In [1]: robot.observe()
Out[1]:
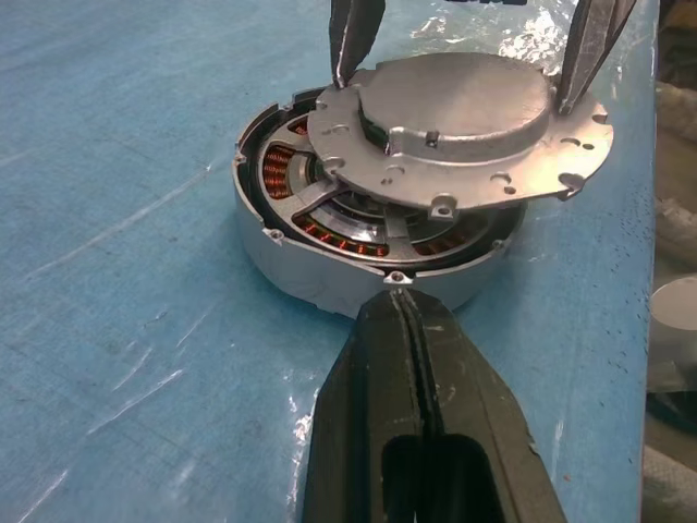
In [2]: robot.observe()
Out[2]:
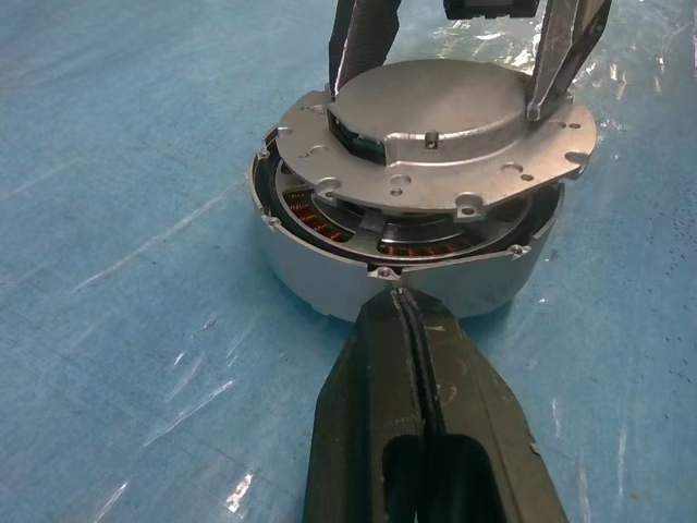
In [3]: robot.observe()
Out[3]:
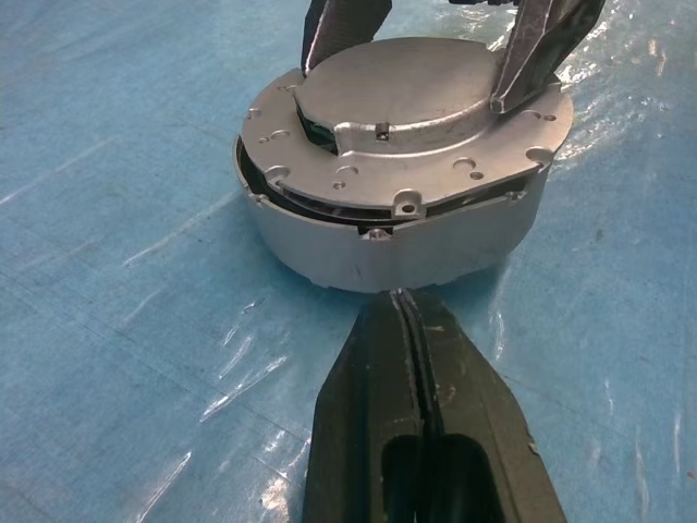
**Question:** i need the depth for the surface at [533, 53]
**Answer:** 0.106 metres

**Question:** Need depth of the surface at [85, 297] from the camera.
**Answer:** 0.128 metres

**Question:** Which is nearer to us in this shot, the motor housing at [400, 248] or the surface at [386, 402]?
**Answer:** the surface at [386, 402]

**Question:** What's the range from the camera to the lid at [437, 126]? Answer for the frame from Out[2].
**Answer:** 0.104 metres

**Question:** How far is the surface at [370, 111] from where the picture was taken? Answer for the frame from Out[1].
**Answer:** 0.120 metres

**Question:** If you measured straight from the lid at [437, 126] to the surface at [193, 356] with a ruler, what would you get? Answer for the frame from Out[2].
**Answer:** 0.092 metres

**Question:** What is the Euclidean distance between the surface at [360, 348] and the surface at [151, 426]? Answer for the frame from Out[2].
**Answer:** 0.069 metres

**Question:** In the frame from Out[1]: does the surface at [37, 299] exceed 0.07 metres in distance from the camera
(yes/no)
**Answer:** yes

